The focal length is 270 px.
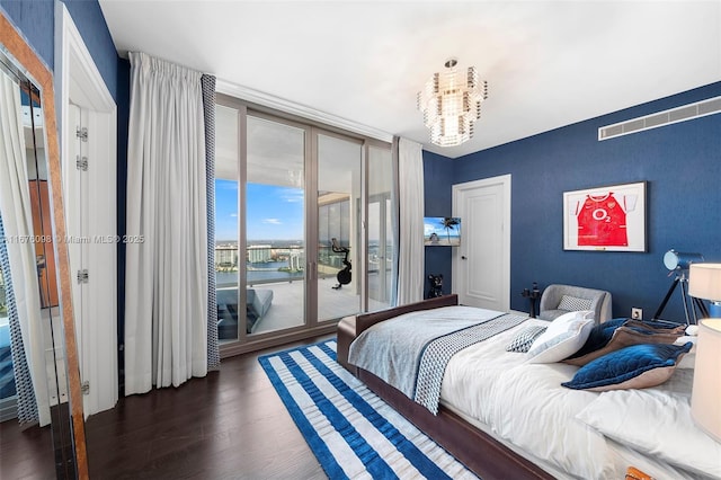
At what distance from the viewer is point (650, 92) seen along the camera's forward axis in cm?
277

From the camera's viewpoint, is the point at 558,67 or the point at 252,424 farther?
the point at 558,67

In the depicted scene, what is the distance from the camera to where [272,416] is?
190cm

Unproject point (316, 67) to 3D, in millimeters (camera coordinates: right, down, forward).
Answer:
(-404, -1571, 2408)

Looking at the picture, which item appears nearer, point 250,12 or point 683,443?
point 683,443

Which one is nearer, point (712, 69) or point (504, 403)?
point (504, 403)

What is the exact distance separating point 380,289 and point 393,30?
10.8ft

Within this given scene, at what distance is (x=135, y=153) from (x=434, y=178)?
13.7 ft

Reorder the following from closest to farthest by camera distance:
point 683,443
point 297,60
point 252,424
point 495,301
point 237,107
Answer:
point 683,443 → point 252,424 → point 297,60 → point 237,107 → point 495,301

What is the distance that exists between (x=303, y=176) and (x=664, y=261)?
13.7ft

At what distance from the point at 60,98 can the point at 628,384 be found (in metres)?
2.82

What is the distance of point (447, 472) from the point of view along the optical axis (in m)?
1.43

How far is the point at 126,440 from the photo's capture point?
1.66m

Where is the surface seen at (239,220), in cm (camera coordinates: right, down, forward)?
(-132, -21, 288)

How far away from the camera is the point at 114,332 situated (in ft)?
6.59

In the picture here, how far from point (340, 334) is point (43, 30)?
2.45 meters

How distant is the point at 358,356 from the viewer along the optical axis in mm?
2172

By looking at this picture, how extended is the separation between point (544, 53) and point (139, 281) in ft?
12.4

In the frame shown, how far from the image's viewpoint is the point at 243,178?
9.45ft

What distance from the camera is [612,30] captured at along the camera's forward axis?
194 centimetres

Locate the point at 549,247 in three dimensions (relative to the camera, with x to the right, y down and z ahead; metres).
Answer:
(2.72, 0.11, 3.83)

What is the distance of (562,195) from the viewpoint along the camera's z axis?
368cm

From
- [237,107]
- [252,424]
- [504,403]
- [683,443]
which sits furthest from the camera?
[237,107]
